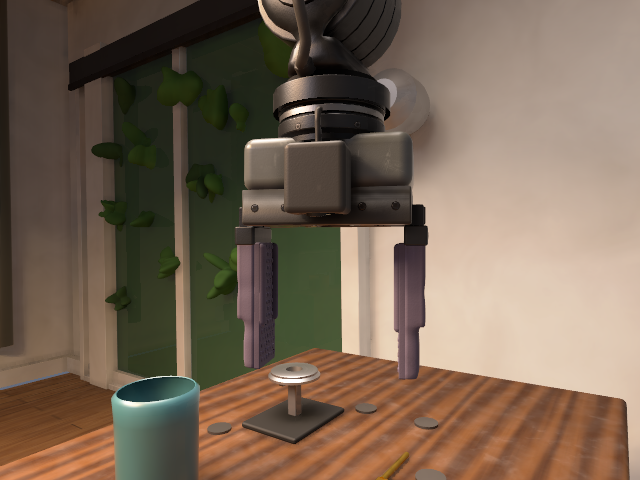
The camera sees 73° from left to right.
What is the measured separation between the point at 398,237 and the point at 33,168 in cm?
333.0

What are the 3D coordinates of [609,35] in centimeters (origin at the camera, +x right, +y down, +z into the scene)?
(107.3, -75.8, 160.2)

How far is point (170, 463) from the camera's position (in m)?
0.60

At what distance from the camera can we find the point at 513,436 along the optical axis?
83.0 cm

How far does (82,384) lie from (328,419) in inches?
131.19

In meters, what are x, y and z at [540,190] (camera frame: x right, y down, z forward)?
(0.888, -0.199, 1.741)

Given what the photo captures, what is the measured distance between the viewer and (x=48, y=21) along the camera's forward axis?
3.82 metres

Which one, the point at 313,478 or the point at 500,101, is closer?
the point at 313,478

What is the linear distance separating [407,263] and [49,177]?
14.351ft

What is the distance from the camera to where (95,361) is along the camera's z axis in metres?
3.45

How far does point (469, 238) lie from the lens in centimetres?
190.3

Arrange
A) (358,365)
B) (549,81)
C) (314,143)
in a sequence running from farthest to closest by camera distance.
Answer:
(549,81), (358,365), (314,143)

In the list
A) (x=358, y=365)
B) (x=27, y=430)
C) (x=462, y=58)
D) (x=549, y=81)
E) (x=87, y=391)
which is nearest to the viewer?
(x=358, y=365)

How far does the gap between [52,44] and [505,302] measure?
425.8cm

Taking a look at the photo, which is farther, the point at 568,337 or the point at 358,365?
the point at 568,337

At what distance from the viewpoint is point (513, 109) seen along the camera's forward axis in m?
1.79

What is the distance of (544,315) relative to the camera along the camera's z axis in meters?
1.74

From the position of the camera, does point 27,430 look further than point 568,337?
Yes

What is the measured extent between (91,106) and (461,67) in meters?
2.88

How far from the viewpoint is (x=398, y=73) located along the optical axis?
1.79 metres

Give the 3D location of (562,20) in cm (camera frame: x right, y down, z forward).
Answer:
(94.7, -85.7, 168.8)

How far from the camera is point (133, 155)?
3.03m

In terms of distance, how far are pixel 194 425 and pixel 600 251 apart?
1606mm
